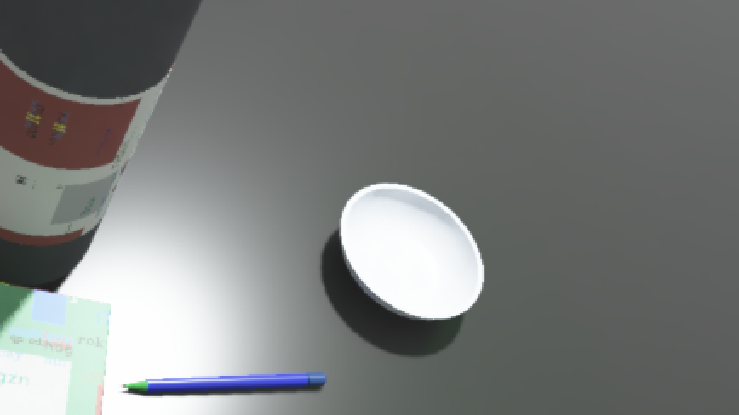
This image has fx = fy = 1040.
What's the 3D distance the bowl at x=411, y=252 to point x=394, y=186? A rough figure will do.

0.04 meters

What depth would a depth sensor at the camera report for point x=106, y=68? A rough figure will do.

0.42 meters

Quick one: the pen at x=227, y=381 nearer the lens than the bowl at x=411, y=252?

yes

Guess how far point x=130, y=187 is from the lens. A rough figure will do.

0.61 meters

Which lies at a shorter distance from the camera: point x=635, y=155 or point x=394, y=186?

point x=394, y=186

Compute the depth of point x=68, y=409 in camera coordinates. A rough figure will do.

0.44 meters

What is the depth value of point x=113, y=160? A rough figure will do.

0.48 meters

